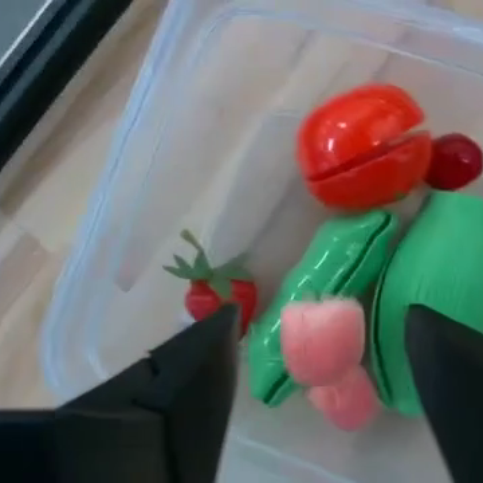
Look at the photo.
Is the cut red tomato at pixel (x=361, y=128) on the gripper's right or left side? Should be right.
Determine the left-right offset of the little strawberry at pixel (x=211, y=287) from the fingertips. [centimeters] 4.6 centimeters to the left to line up with the little strawberry at pixel (x=211, y=287).
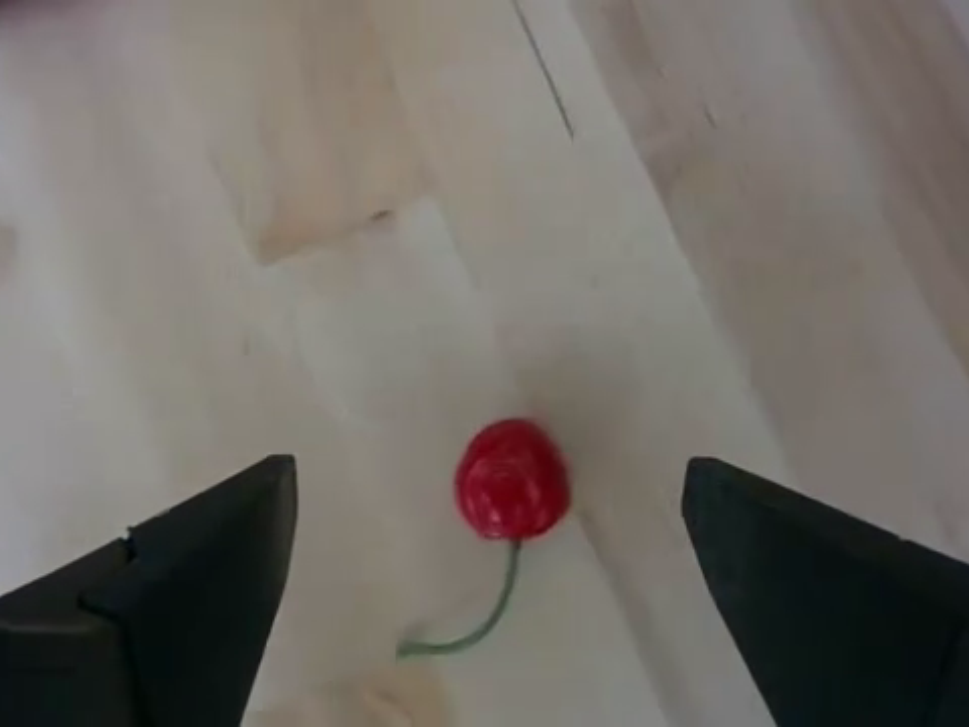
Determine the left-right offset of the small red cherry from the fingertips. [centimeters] 0.5 centimeters to the right to line up with the small red cherry.
